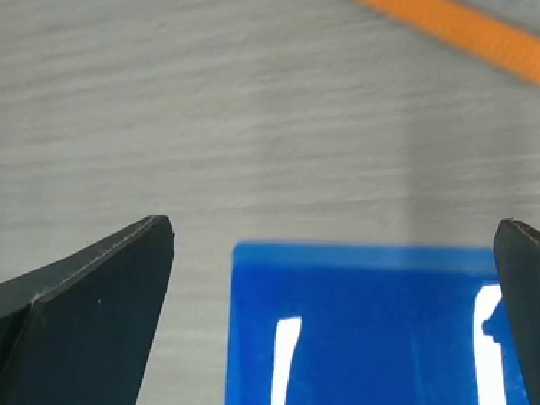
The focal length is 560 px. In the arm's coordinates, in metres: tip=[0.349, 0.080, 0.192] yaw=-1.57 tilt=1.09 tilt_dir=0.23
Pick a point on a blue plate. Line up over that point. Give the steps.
Blue plate: pixel (375, 388)
Spot straight below the gripper: (460, 241)
Gap right in the image ~ -0.049 m
Gap up in the image ~ -0.081 m
Image right, in the arm's axes = (cos(yaw), sin(yaw)) = (cos(-1.57), sin(-1.57)) = (0.001, -1.000)
Image up, in the arm's axes = (-sin(yaw), cos(yaw)) = (1.000, 0.001)
Move = gap right * image right + gap up * image up = -0.049 * (0.001, -1.000) + (-0.081) * (1.000, 0.001) = (-0.081, 0.049) m
New position = tip + move = (0.349, 0.080) + (-0.081, 0.049) = (0.268, 0.129) m
Distance to move = sqrt((-0.081)**2 + 0.049**2) = 0.095 m
Lined up to begin with (within 0.02 m)? 0.095 >= 0.02, so no
